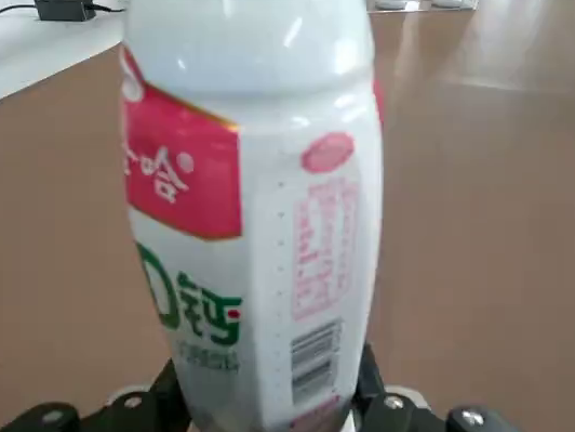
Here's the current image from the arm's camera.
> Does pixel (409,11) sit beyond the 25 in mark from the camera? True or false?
True
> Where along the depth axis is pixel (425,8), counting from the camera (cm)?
80.8
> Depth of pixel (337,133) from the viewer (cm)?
7.0
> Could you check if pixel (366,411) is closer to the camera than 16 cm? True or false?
True
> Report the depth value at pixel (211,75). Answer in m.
0.065
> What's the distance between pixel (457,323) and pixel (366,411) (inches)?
5.6
